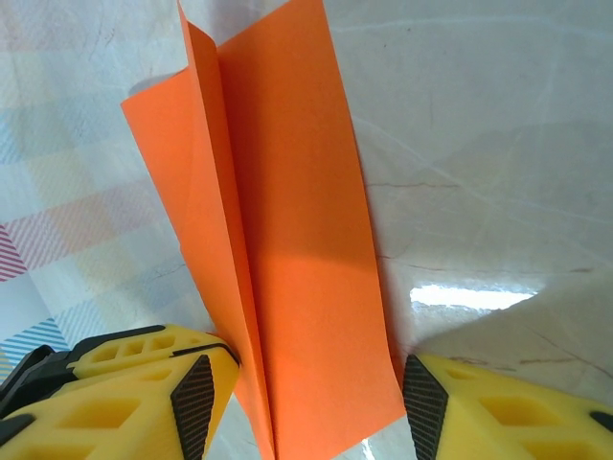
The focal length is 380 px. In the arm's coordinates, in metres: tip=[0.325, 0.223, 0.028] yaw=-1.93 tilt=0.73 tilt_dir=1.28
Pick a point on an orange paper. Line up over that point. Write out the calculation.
Orange paper: at (266, 210)
Going straight down, the gripper lands at: (344, 340)
Gap right in the picture ≈ -0.027 m
Gap up in the picture ≈ 0.032 m
Picture right, in the arm's axes = (cos(yaw), sin(yaw)) = (cos(-1.93), sin(-1.93)) = (-0.352, -0.936)
Picture up, in the arm's axes = (-sin(yaw), cos(yaw)) = (0.936, -0.352)
Move = gap right · picture right + gap up · picture up = -0.027 · (-0.352, -0.936) + 0.032 · (0.936, -0.352) = (0.039, 0.014) m
Goal = tip + move = (0.325, 0.223) + (0.039, 0.014) = (0.364, 0.237) m
Length of the move = √(0.039² + 0.014²) = 0.041 m
Lined up to begin with (within 0.02 m)? 0.041 ≥ 0.02, so no
